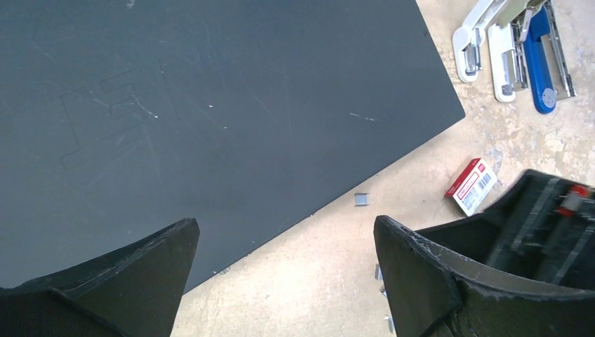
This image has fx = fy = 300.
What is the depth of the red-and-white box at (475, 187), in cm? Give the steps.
Real size ≈ 4.2 cm
Edges: (459, 175), (485, 195)
Size in pixels = √((485 - 459)² + (195 - 175)²) = 33 px
Distance = focal length · real size / size in pixels = 300 · 4.2 / 33 = 38.2 cm
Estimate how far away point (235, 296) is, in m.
0.281
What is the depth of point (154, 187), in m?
0.223
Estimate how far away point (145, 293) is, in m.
0.097
